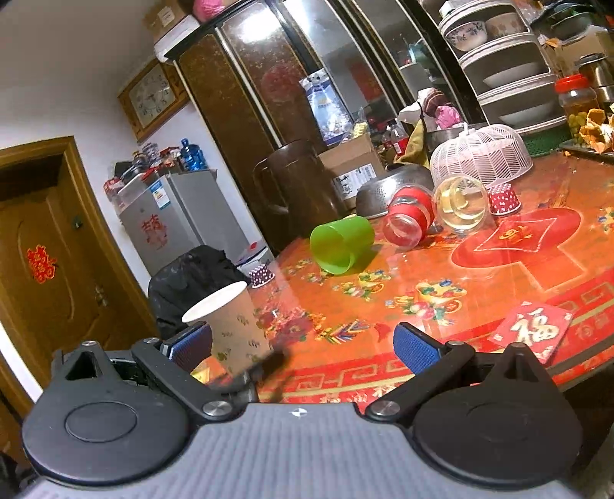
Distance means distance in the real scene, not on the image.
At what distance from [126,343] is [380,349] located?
196.8 cm

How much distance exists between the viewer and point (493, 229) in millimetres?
284

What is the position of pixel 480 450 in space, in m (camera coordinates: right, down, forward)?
(0.031, 0.034, 0.034)

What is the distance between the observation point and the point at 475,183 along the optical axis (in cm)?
29.3

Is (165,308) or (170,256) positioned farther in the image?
(170,256)

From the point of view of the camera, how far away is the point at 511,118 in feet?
1.530

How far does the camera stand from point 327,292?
368mm

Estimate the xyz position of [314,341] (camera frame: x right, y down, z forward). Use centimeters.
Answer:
(0.9, 8.1, 27.2)

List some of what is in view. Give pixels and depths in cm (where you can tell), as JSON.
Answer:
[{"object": "green plastic cup", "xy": [342, 243], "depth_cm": 37.5}, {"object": "steel colander", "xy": [387, 188]}, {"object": "red-banded glass jar", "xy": [408, 217]}, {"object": "clear glass", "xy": [461, 202]}, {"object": "brown jug", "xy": [295, 188], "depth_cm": 73.8}, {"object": "white mesh food cover", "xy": [481, 151]}]

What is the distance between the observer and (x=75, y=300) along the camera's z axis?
4.587ft

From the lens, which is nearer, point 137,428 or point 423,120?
point 137,428

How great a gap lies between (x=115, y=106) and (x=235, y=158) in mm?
1662

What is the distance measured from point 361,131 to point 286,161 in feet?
0.907

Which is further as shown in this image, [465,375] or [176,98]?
[176,98]

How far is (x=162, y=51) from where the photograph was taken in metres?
1.221

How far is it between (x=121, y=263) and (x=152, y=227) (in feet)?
1.099

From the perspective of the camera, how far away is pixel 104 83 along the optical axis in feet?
5.649

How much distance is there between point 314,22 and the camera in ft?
3.437
